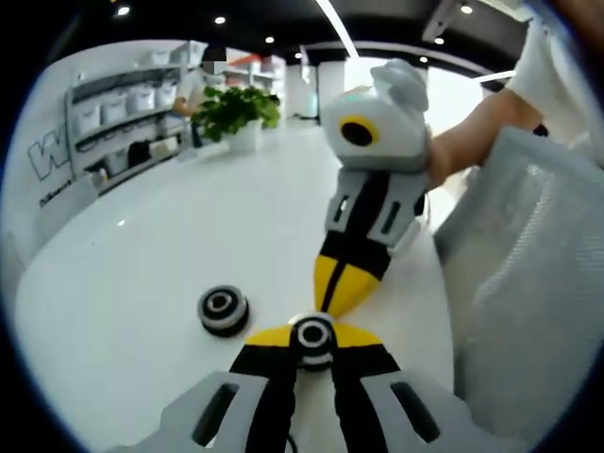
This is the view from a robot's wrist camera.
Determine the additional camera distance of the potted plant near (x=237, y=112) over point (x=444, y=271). approx. 15.6in
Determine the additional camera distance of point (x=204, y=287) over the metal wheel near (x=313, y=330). approx. 2.3in
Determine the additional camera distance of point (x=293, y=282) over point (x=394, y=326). approx. 1.8in
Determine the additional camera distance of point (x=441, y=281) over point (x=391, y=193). approx. 1.2in
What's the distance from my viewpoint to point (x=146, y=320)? approx. 5.2in
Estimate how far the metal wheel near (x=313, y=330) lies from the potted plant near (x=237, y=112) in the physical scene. approx. 29.1in
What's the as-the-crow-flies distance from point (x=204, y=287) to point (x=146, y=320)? approx. 2.9in
